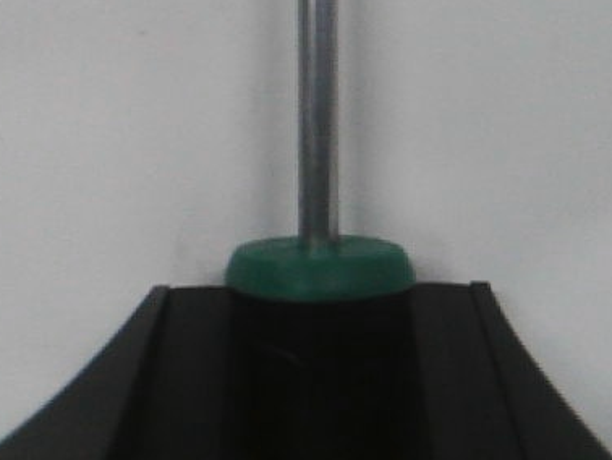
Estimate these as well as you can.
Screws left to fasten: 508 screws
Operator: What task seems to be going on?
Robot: A gripper seems to be holding a tool, possibly a screwdriver, over a pale surface.
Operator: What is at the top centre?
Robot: A thin metal rod
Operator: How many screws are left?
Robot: 508 screws
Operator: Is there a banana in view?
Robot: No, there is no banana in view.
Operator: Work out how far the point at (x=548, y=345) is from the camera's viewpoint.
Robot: 0.130 metres.
